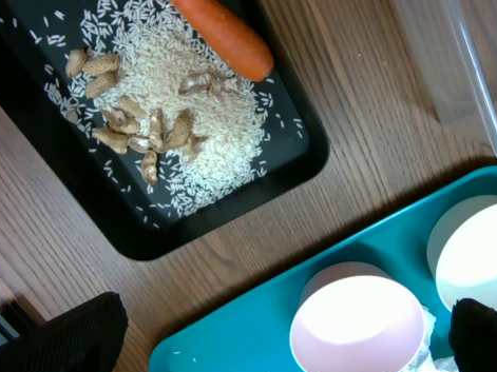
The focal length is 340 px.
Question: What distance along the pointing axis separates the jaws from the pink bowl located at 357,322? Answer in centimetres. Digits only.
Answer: 18.2

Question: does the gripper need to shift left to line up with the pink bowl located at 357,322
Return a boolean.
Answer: false

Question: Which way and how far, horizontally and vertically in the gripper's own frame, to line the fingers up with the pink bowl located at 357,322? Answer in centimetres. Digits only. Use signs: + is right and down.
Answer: [6.9, 20.2]

